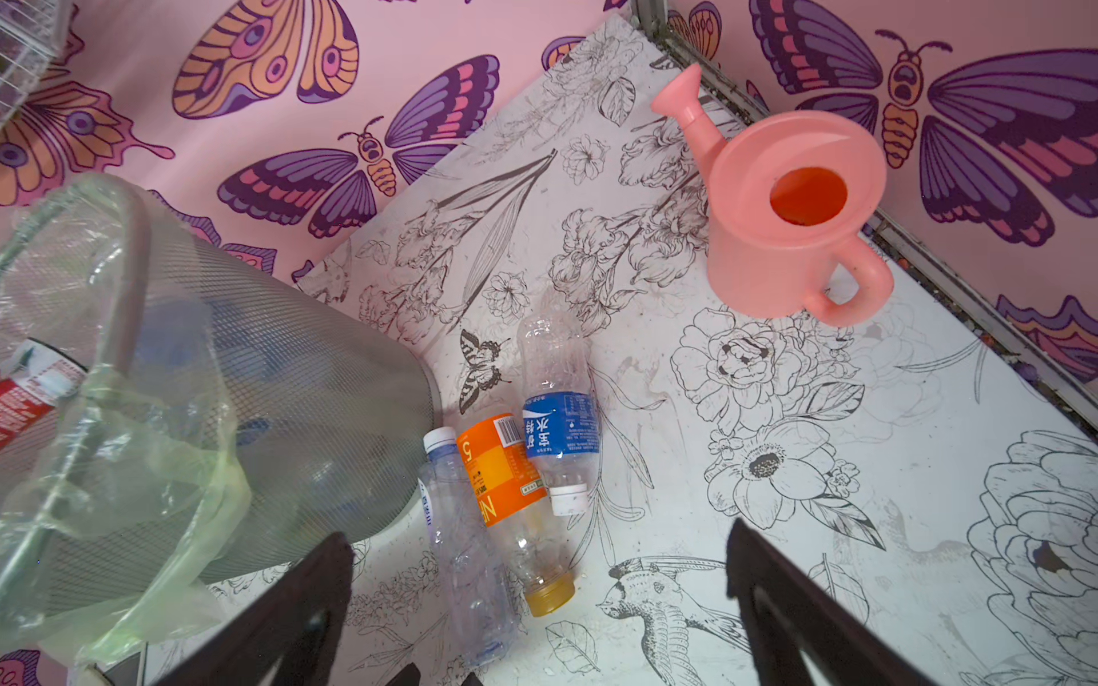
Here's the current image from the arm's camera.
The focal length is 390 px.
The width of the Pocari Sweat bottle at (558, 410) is 63 mm.
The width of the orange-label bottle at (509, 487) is 52 mm.
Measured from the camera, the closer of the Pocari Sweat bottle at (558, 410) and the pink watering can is the pink watering can.
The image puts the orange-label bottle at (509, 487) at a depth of 323 mm.
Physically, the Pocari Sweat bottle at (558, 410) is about 208 mm in length.
